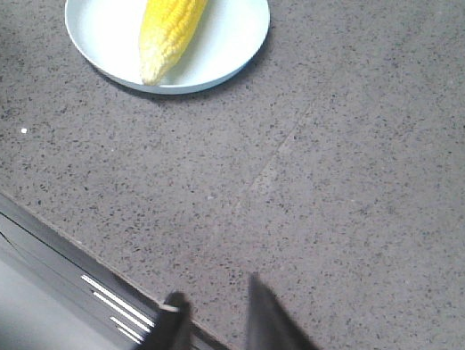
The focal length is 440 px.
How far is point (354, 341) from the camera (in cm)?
29.7
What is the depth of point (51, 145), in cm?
35.1
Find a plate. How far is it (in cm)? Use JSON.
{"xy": [103, 27], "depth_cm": 40.9}
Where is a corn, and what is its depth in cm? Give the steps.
Position in the image: (170, 21)
Edge pixels: (140, 33), (187, 45)
Size in pixels = sqrt((187 - 140)**2 + (45 - 33)**2) = 49 px
True size ~ 4.0 cm
Depth = focal length * true size / size in pixels = 440 * 4.0 / 49 = 35.9 cm
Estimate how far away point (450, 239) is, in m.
0.338
